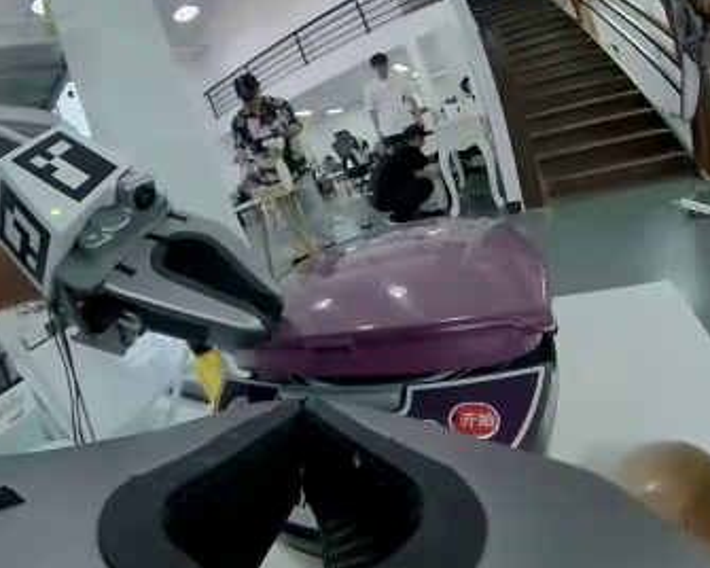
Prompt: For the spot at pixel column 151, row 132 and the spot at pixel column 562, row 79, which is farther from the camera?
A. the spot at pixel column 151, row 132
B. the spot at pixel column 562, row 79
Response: B

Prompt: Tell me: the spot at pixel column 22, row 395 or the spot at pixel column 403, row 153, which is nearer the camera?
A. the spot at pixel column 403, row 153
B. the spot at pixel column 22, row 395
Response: B

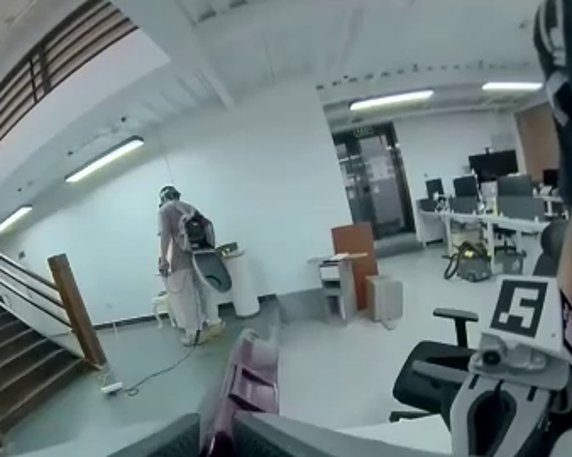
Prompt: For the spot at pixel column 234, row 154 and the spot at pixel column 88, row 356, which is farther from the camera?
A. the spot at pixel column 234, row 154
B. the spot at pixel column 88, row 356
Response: A

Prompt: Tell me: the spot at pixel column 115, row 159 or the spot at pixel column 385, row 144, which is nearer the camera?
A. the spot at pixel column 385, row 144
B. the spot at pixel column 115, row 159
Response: B

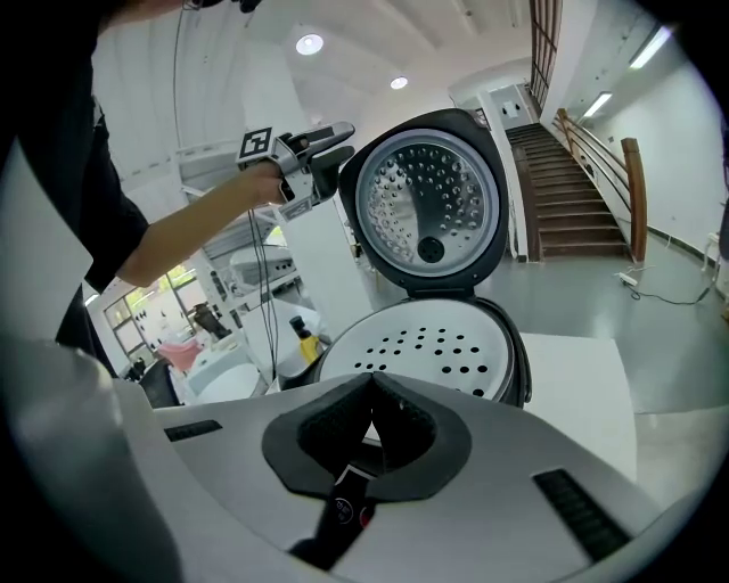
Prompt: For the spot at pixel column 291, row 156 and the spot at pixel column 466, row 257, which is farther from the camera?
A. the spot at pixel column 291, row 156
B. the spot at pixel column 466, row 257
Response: B

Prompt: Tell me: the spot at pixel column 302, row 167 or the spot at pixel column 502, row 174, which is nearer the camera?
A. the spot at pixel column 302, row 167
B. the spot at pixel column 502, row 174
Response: B

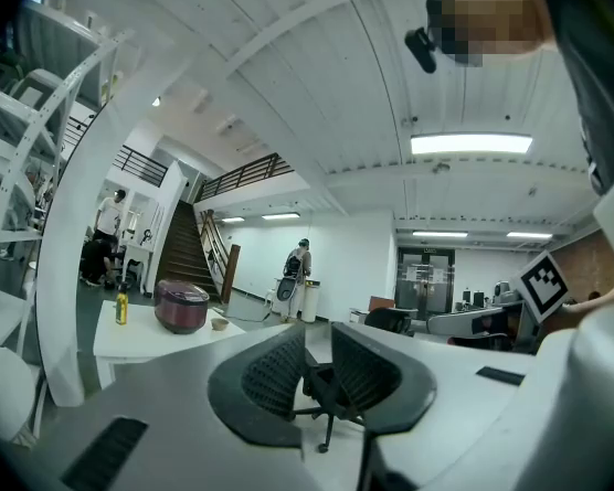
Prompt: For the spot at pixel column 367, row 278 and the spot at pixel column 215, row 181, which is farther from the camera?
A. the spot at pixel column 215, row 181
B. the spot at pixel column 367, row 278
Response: A

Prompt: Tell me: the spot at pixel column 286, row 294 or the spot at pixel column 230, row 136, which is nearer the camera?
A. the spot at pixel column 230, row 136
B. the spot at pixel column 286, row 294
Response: B

